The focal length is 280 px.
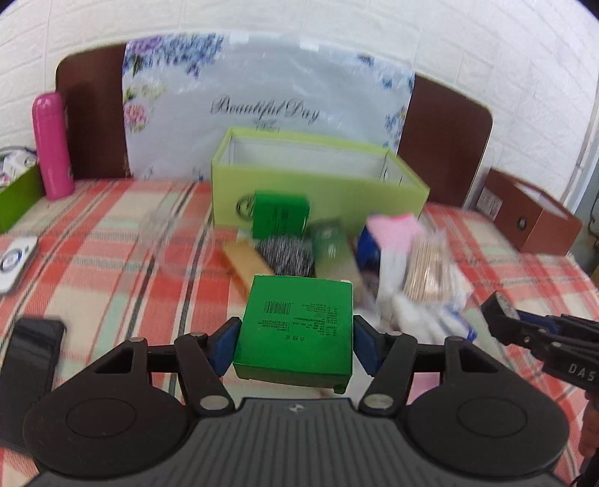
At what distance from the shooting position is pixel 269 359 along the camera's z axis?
122 mm

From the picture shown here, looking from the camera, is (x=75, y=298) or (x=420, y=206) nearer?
(x=75, y=298)

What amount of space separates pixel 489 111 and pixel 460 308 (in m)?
0.43

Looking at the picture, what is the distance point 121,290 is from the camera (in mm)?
247

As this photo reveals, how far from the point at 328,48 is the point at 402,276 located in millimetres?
353

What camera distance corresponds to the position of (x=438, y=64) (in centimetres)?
37.3

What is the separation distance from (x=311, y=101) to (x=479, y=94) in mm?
357

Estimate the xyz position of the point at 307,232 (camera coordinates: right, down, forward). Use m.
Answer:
(0.014, -0.026, 0.350)

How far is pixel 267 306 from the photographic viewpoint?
0.468 ft

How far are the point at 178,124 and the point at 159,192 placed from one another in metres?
0.12

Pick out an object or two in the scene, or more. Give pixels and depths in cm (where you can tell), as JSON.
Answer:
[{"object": "steel scourer", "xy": [286, 255], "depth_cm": 27.9}, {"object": "black phone", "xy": [29, 359]}, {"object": "flat green box", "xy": [295, 321], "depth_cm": 13.7}, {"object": "white remote", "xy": [14, 258]}, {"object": "brown box", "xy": [531, 221], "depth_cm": 39.5}, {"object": "pink bottle", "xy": [52, 146]}]

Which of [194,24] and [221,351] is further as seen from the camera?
[194,24]

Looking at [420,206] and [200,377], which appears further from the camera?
[420,206]

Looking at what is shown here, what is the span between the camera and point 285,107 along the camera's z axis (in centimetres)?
39.8

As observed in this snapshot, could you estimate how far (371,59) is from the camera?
1.169 ft

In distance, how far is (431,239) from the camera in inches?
11.07

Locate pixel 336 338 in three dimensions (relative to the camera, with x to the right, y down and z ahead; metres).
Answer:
(0.019, 0.041, 0.130)

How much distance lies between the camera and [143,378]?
0.07 meters
